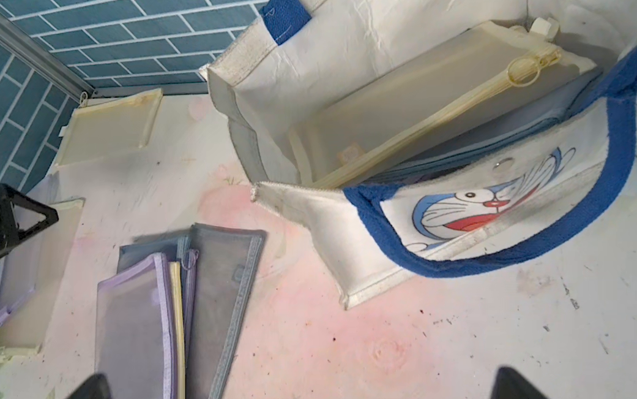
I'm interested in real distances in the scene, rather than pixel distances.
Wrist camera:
How far do you reckon the spot at pixel (371, 321) is from the spot at pixel (545, 374)? Use a full sentence.
The estimated distance from the spot at pixel (545, 374) to the spot at pixel (371, 321) is 15.6 cm.

Measured from the camera, is the spot at pixel (545, 374) farther than the spot at pixel (208, 8)? Write 1 for yes and 0 for no.
0

Give the depth of the spot at pixel (342, 85) relative to the camera. Use a full sentence.
The distance between the lens and the spot at pixel (342, 85) is 43.1 cm.

